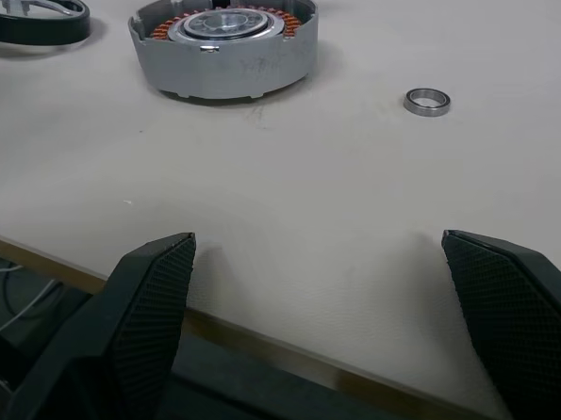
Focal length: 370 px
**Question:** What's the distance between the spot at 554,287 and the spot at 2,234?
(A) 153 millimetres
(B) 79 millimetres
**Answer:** (A) 153 millimetres

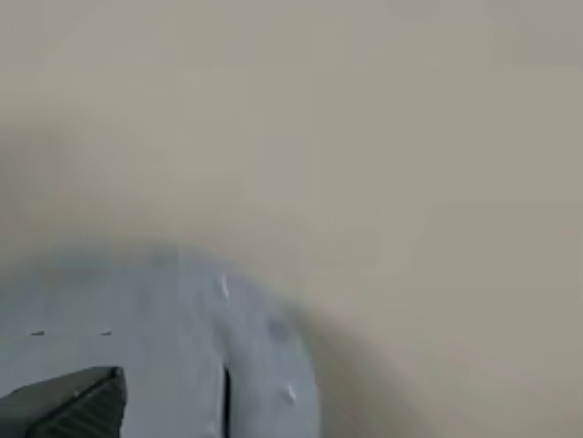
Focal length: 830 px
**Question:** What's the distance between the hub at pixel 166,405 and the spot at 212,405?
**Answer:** 9 millimetres

